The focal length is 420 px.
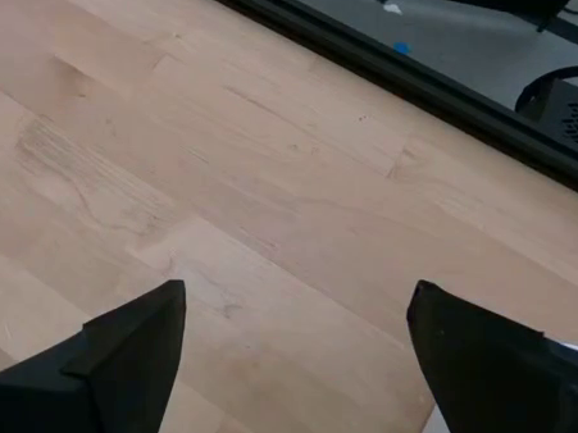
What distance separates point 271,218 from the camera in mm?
285

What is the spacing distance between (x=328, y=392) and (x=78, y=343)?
8.49 inches

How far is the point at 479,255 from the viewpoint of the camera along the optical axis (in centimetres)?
28.5

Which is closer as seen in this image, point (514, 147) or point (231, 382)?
point (231, 382)

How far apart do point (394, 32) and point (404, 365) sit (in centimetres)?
136.0

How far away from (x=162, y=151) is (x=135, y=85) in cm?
6.2

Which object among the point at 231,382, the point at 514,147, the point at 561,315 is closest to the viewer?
the point at 231,382

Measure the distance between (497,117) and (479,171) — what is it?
0.04 meters

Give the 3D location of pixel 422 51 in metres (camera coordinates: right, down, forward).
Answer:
(0.430, -0.535, 1.377)

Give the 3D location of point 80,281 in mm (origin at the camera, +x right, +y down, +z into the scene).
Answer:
(-139, 43, 264)

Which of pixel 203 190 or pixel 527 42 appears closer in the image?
pixel 203 190

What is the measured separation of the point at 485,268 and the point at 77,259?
273 mm

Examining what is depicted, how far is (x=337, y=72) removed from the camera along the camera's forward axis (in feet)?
1.06

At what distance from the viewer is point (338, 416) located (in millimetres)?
250

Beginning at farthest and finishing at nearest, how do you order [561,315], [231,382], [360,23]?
1. [360,23]
2. [561,315]
3. [231,382]

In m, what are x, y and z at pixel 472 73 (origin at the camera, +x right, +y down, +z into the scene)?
(0.581, -0.455, 1.360)

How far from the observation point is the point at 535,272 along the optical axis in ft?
0.93

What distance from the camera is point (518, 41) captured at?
140.9cm

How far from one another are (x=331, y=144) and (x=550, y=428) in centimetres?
25.6

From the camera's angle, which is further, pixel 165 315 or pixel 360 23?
pixel 360 23

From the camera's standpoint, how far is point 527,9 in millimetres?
1385

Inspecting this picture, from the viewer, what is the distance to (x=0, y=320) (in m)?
0.25

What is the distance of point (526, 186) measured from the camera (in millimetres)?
303
